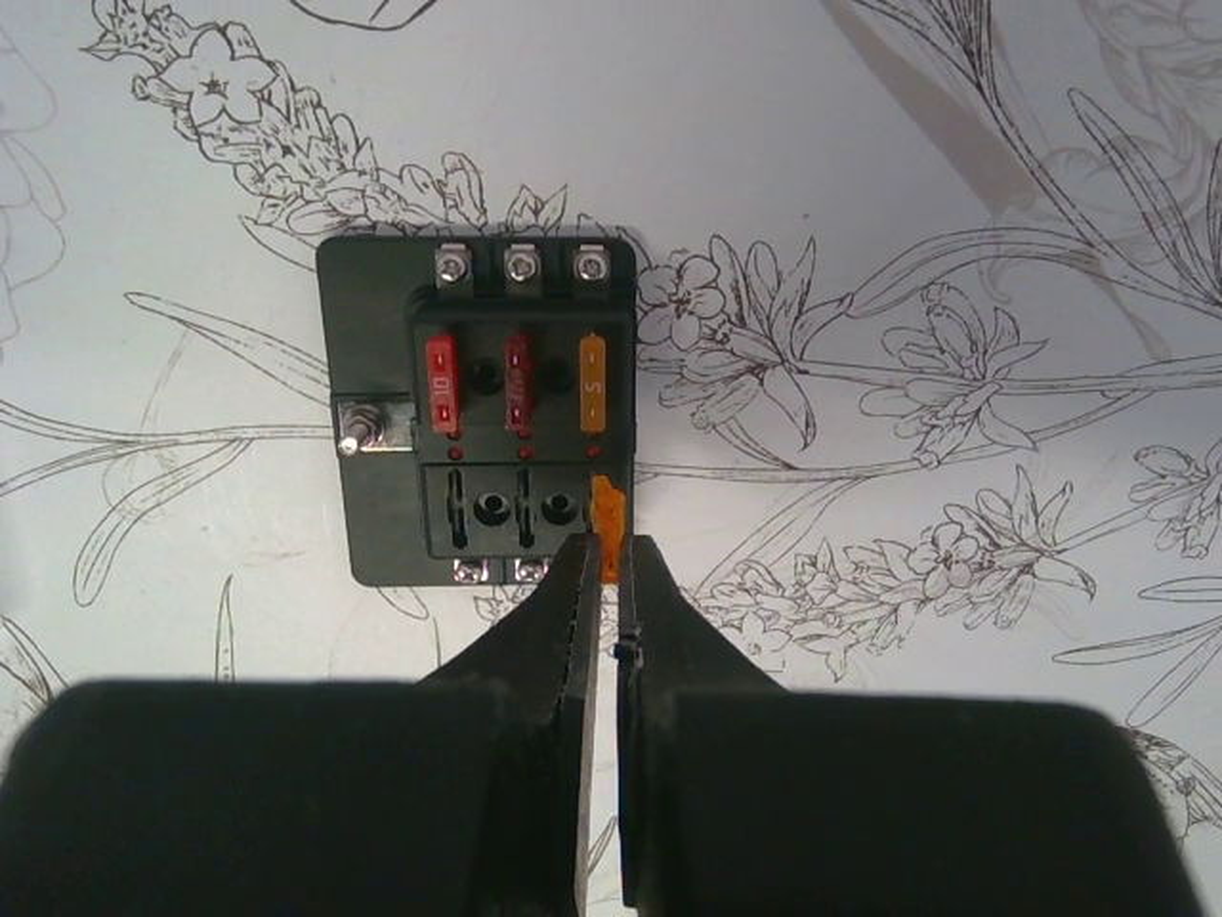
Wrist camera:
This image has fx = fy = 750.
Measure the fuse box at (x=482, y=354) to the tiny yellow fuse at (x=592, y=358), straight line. 24 millimetres
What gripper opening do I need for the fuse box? 69 millimetres
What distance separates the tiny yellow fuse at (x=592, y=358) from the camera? 154 millimetres
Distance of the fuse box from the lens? 158 millimetres
